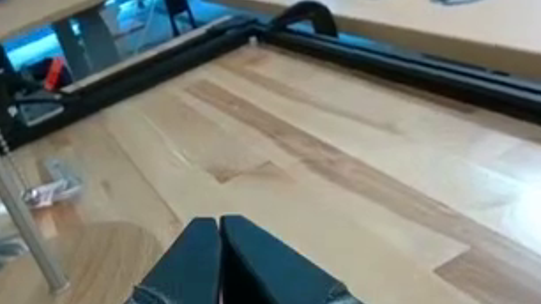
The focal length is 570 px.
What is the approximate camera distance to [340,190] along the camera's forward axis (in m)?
0.429

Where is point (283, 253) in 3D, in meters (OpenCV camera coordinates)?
(0.002, 0.016, 0.091)

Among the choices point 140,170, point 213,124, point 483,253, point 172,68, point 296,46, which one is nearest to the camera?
point 483,253

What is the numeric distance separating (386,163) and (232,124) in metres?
0.187

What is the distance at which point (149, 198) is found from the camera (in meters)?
0.492

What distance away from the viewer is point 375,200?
16.03 inches

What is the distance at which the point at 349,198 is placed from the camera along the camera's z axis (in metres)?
0.415

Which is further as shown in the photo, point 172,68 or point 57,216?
point 172,68

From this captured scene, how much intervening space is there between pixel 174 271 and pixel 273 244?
0.019 meters

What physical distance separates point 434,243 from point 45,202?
348 mm

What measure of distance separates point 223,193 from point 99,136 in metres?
0.251

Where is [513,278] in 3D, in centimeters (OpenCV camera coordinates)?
(12.2, 6.4, 31.7)

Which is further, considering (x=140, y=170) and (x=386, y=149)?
(x=140, y=170)

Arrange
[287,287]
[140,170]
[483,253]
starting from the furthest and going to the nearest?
[140,170] > [483,253] > [287,287]

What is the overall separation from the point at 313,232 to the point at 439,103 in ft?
0.598

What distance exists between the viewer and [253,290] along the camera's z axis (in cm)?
8.4

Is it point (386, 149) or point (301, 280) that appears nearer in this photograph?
point (301, 280)

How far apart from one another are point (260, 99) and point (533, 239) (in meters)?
0.332

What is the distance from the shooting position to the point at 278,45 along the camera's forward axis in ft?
2.445

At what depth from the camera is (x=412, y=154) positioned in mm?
445

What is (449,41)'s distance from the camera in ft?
1.981

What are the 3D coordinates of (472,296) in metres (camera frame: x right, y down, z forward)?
(0.101, 0.073, 0.314)

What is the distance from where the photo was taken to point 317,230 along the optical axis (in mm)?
393
